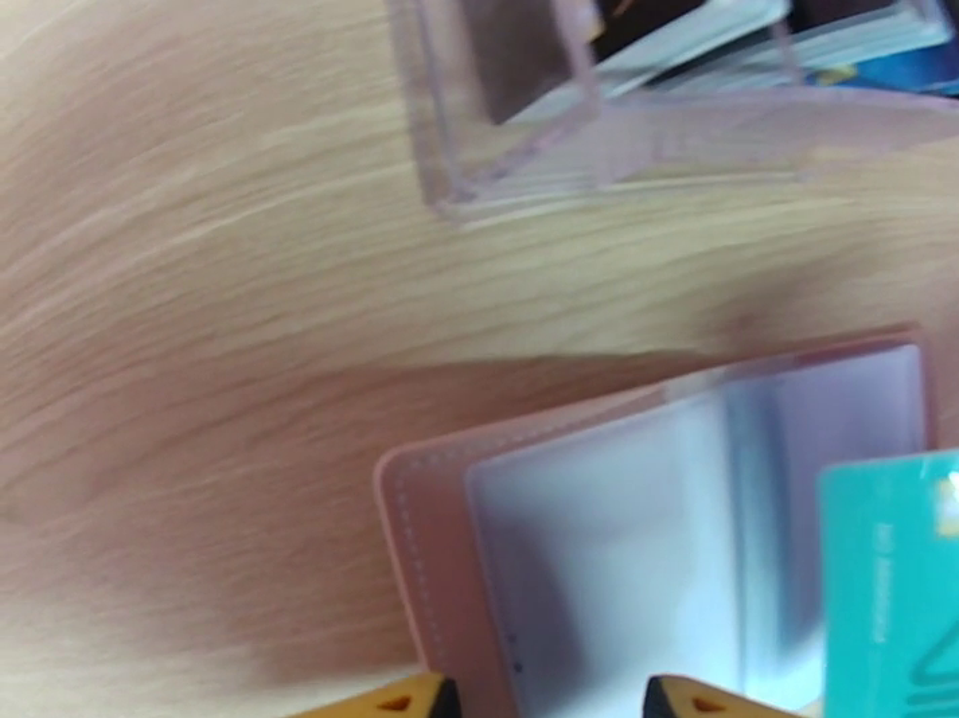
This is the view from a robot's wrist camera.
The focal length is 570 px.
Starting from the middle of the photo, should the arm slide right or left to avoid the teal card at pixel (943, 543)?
Left
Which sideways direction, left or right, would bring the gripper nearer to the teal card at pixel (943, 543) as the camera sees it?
Right
